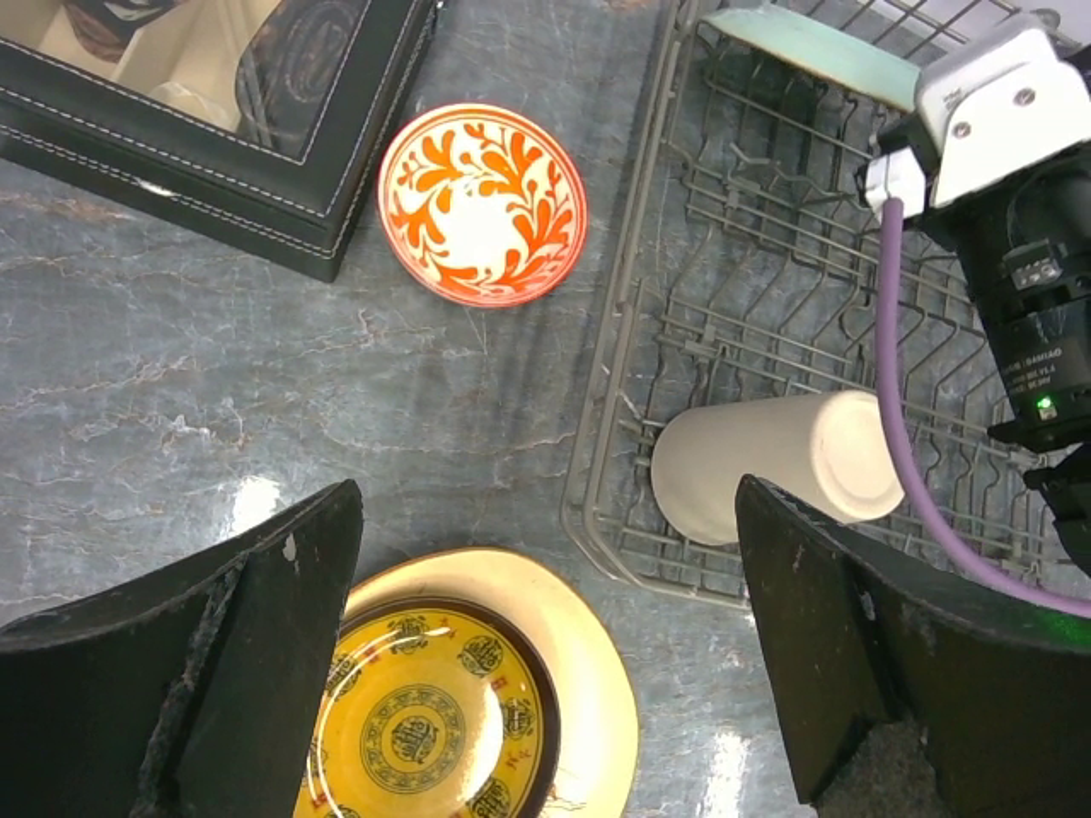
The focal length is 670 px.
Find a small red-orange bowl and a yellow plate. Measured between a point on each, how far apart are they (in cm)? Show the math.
Small red-orange bowl: pixel (483, 196), depth ~ 40.1 cm
Yellow plate: pixel (437, 714), depth ~ 35.8 cm
Difference in the image plane ~ 29.3 cm
Depth difference = 40.1 - 35.8 = 4.3 cm
Distance = sqrt(difference in the image plane**2 + depth difference**2) = sqrt(29.3**2 + 4.3**2) = 29.6 cm
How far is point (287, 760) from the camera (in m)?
0.108
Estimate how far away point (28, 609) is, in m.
0.320
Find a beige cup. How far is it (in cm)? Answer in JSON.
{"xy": [815, 443], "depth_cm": 30.3}
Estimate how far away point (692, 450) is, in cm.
38.7
